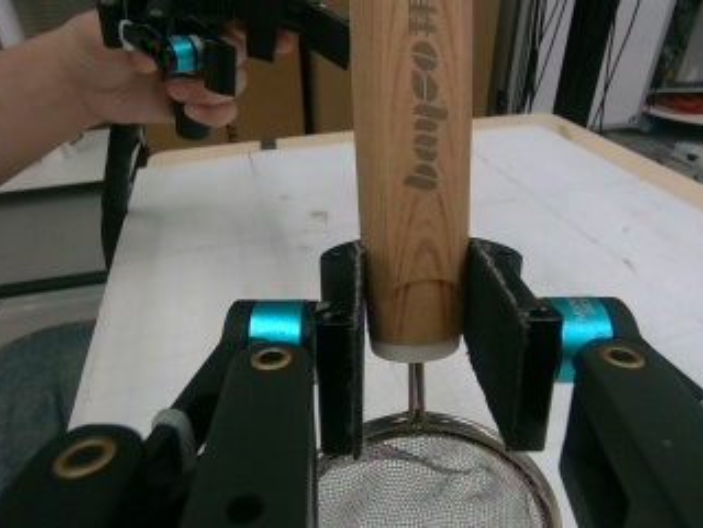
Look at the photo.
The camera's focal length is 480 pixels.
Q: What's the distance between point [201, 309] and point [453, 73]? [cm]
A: 27.8 cm
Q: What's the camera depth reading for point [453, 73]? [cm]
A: 7.9 cm
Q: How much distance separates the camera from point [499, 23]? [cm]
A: 194.3 cm
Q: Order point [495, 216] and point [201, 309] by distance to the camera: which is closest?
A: point [201, 309]
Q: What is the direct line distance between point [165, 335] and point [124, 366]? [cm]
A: 3.1 cm
